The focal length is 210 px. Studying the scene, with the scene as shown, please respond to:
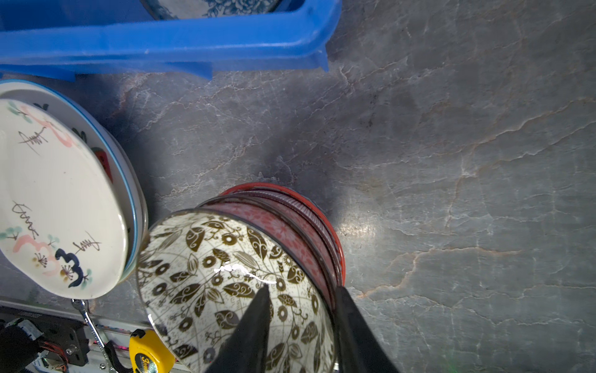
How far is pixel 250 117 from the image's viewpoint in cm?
19.3

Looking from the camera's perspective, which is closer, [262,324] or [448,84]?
[262,324]

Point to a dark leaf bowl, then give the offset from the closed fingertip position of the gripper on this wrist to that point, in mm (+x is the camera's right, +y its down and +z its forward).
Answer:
(209, 275), offset (-65, 14, 57)

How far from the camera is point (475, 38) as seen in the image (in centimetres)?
14.9

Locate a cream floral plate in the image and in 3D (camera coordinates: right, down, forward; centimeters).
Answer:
(57,193), at (-25.7, 1.4, 22.0)

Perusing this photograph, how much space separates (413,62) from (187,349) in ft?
0.80

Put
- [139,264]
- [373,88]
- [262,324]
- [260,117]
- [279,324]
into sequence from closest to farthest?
[262,324] < [139,264] < [279,324] < [373,88] < [260,117]

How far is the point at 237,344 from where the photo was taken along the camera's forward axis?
64 mm

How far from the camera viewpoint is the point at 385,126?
0.566 ft

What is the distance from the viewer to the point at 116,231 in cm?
20.4

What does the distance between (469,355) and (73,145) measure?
418mm

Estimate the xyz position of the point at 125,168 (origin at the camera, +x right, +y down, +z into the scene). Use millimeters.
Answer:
(-162, -10, 192)

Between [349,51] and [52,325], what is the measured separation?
0.52 m

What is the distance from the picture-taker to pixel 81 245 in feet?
0.76

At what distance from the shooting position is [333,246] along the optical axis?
129 mm

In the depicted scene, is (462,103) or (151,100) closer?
(462,103)

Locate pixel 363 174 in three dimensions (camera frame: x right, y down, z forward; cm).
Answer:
(5.5, -0.4, 18.4)

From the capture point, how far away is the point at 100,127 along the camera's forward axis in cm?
18.7

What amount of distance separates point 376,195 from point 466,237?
0.08 metres
